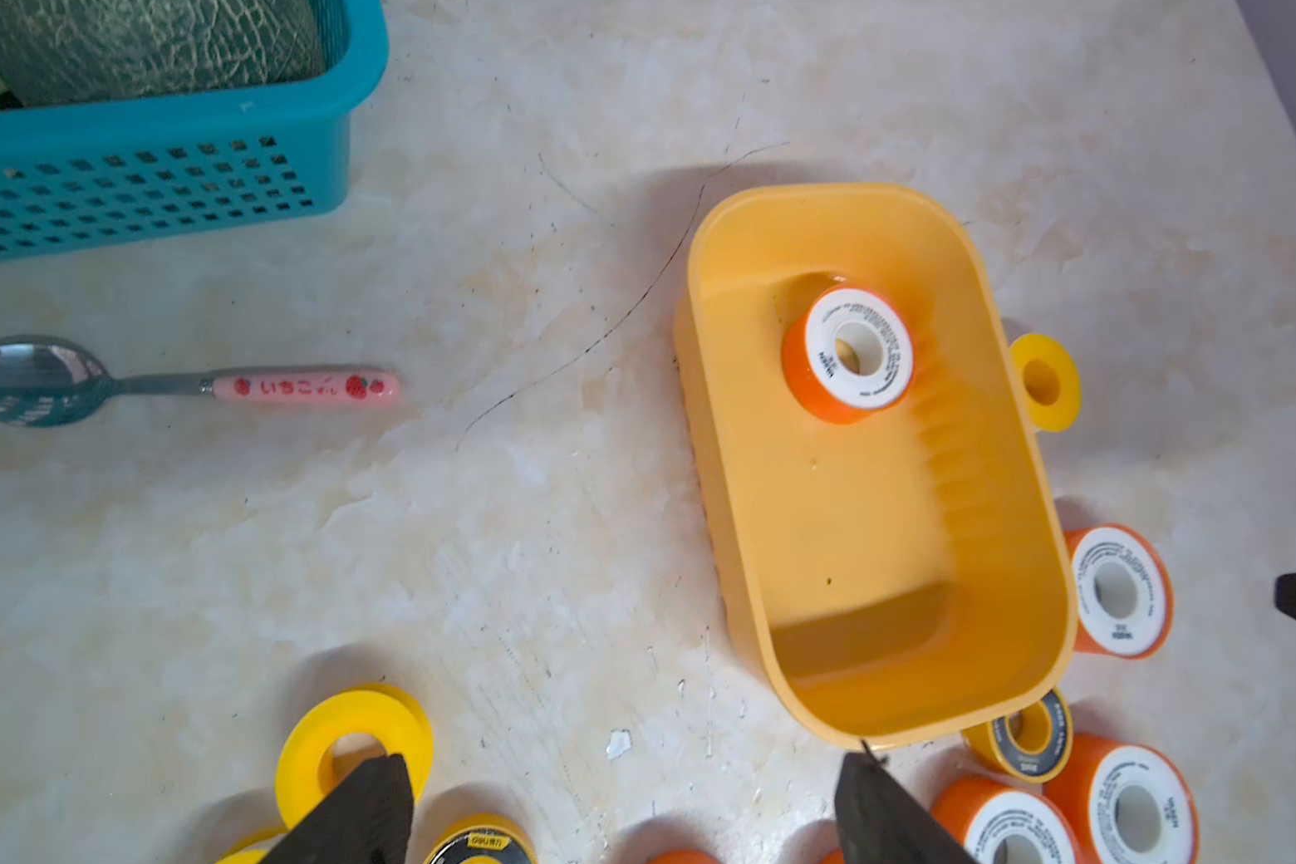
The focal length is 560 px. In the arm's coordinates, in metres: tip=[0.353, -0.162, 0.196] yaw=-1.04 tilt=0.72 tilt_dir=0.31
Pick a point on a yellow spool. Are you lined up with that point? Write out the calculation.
Yellow spool: pixel (1049, 375)
Going straight down, the gripper lands at: (539, 681)
Error right in the picture: about 0.303 m
Error up in the picture: about 0.158 m
Picture right, in the arm's axes = (cos(yaw), sin(yaw)) = (cos(-1.04), sin(-1.04)) = (0.506, -0.862)
Picture up, in the arm's axes = (-sin(yaw), cos(yaw)) = (0.862, 0.506)
Move = error right * picture right + error up * picture up = 0.303 * (0.506, -0.862) + 0.158 * (0.862, 0.506) = (0.290, -0.181) m
New position = tip + move = (0.353, -0.162) + (0.290, -0.181) = (0.643, -0.343) m
Distance to move = sqrt(0.290^2 + (-0.181)^2) = 0.342 m
Lined up (within 0.02 m)? 0.342 >= 0.02, so no
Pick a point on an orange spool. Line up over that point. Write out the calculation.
Orange spool: pixel (1121, 793)
Going straight down, the gripper lands at: (539, 681)
Error right in the picture: about 0.311 m
Error up in the picture: about -0.062 m
Picture right, in the arm's axes = (cos(yaw), sin(yaw)) = (cos(-1.04), sin(-1.04)) = (0.506, -0.862)
Picture up, in the arm's axes = (-sin(yaw), cos(yaw)) = (0.862, 0.506)
Move = error right * picture right + error up * picture up = 0.311 * (0.506, -0.862) + (-0.062) * (0.862, 0.506) = (0.104, -0.299) m
New position = tip + move = (0.353, -0.162) + (0.104, -0.299) = (0.457, -0.461) m
Distance to move = sqrt(0.104^2 + (-0.299)^2) = 0.317 m
Already lined up (within 0.02 m)? 0.317 >= 0.02, so no
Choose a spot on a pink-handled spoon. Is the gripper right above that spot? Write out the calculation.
Pink-handled spoon: pixel (36, 381)
Going straight down, the gripper lands at: (539, 681)
Error right in the picture: about -0.213 m
Error up in the picture: about 0.118 m
Picture right, in the arm's axes = (cos(yaw), sin(yaw)) = (cos(-1.04), sin(-1.04)) = (0.506, -0.862)
Picture up, in the arm's axes = (-sin(yaw), cos(yaw)) = (0.862, 0.506)
Move = error right * picture right + error up * picture up = -0.213 * (0.506, -0.862) + 0.118 * (0.862, 0.506) = (-0.006, 0.243) m
New position = tip + move = (0.353, -0.162) + (-0.006, 0.243) = (0.347, 0.081) m
Distance to move = sqrt((-0.006)^2 + 0.243^2) = 0.243 m
Lined up (within 0.02 m)? 0.243 >= 0.02, so no
